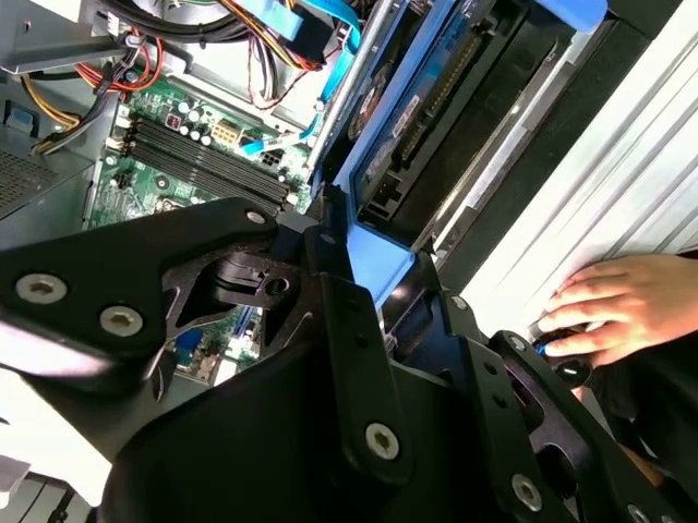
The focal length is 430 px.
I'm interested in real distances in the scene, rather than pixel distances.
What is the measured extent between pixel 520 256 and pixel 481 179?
0.811 feet

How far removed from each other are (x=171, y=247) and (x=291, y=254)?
0.04 m

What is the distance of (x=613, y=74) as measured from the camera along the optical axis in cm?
18.7

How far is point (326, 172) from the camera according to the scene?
22.3 cm

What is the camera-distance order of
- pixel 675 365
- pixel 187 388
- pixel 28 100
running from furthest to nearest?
pixel 675 365 > pixel 187 388 > pixel 28 100

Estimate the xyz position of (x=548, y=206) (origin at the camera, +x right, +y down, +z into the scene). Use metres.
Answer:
(0.192, -0.050, 0.410)

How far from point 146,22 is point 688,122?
1.420 feet

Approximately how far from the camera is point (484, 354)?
9.8 centimetres

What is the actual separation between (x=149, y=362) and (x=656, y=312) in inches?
18.40

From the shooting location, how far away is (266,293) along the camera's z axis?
0.11 metres

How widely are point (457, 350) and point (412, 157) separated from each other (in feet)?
0.24

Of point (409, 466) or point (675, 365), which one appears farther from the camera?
point (675, 365)

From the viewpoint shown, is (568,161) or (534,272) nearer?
(568,161)

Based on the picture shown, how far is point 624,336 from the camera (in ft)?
1.33

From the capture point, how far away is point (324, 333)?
8.1 centimetres

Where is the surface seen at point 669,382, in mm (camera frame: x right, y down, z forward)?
(370, 143, 491)

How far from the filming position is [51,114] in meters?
0.29

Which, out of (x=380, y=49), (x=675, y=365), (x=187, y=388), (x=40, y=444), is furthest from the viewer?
(x=675, y=365)

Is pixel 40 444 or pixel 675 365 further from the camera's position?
pixel 675 365

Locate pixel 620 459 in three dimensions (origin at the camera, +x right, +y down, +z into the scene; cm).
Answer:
(5.7, 4.2, 8.9)

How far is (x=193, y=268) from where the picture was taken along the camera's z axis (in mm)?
89

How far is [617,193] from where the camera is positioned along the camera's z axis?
0.41m

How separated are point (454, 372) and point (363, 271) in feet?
0.21
